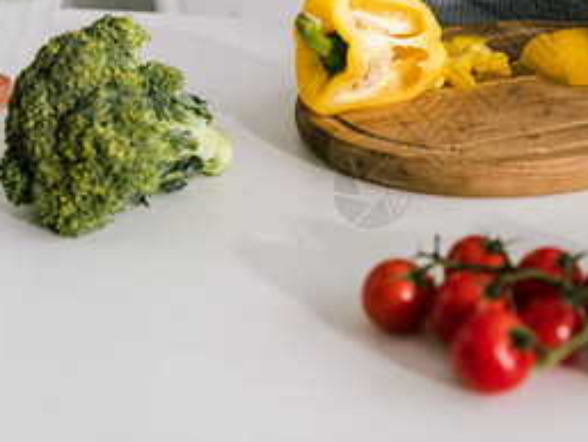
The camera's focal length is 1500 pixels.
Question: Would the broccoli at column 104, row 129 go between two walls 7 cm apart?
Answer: No.

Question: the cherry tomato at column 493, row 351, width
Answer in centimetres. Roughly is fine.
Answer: Roughly 4 cm.

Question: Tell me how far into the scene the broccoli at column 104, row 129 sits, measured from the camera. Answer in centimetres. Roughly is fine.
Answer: Roughly 90 cm.

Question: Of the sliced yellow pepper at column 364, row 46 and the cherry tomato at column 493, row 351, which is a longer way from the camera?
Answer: The sliced yellow pepper.

